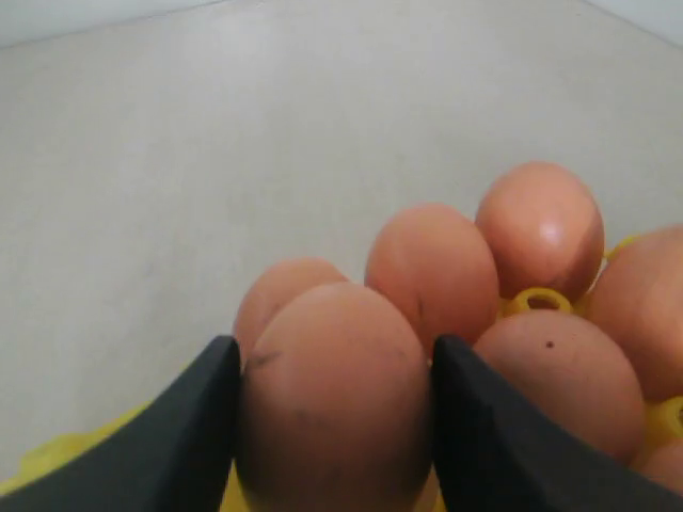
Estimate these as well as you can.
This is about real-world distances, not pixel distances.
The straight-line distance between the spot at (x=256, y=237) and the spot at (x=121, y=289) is 3 inches.
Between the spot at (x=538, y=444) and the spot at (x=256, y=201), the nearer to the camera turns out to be the spot at (x=538, y=444).
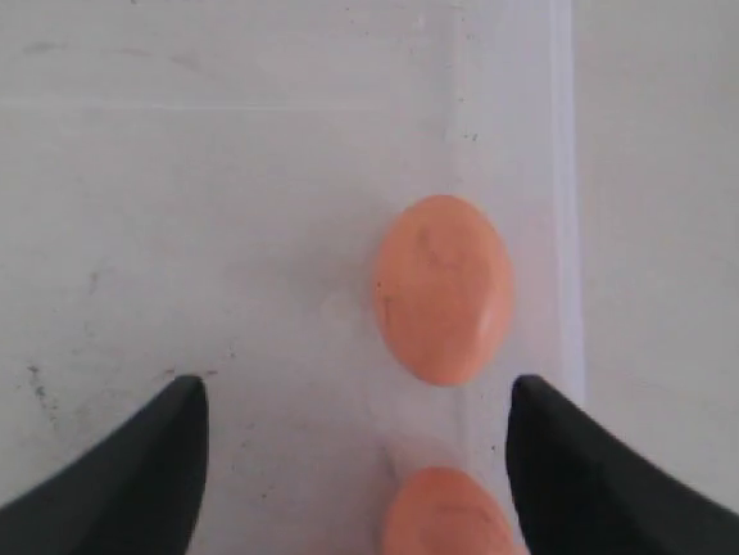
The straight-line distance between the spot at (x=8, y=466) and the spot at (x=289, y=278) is 4 inches.
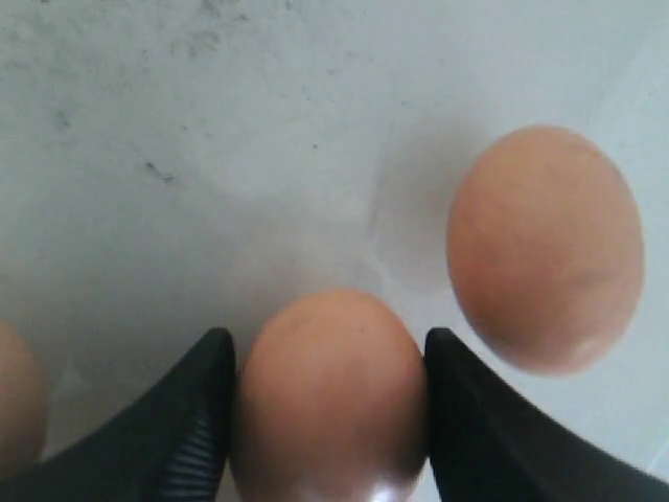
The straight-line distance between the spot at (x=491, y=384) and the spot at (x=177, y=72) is 4 inches.
